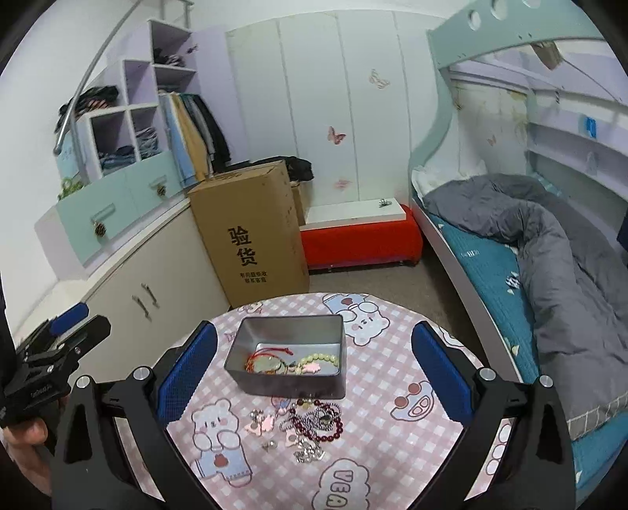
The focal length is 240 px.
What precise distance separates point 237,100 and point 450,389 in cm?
176.3

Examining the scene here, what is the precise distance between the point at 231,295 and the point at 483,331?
1278 millimetres

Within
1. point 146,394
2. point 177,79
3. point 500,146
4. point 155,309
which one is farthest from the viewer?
point 500,146

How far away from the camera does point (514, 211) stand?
2.614 feet

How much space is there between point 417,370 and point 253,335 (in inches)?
9.62

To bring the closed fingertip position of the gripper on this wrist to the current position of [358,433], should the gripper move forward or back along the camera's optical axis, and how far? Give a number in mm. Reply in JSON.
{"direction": "forward", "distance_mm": 95}

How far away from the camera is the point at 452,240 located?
1.030 m

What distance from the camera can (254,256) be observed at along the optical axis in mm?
1191

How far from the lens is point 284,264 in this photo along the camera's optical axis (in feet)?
3.987

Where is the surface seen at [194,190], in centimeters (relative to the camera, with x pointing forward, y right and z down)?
(102.8, -56.5, -31.2)

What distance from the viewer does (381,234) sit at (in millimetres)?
1450

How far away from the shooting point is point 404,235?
144.4 centimetres

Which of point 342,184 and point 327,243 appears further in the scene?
point 342,184

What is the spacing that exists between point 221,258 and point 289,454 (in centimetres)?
112.2

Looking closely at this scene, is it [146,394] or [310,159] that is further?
[310,159]

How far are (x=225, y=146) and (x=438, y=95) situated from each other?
1486 mm

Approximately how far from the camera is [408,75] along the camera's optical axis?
1.190 m

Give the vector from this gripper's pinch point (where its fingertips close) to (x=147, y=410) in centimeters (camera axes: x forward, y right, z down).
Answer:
(-8.3, -4.8, 0.8)

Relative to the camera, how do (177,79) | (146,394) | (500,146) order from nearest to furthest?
(146,394)
(177,79)
(500,146)

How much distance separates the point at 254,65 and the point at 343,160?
0.938 metres

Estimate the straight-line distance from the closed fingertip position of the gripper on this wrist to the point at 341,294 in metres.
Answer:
0.317

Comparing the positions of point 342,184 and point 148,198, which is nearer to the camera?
point 148,198

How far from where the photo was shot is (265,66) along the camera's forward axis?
1.234 meters

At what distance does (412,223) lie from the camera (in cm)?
141.0

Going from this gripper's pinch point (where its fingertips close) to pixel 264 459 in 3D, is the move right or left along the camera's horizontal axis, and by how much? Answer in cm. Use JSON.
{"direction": "left", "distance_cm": 5.9}

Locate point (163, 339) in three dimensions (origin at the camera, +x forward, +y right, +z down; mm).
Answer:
(815, -617, 346)

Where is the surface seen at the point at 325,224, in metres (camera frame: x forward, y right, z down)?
(1.512, 0.076, -0.194)
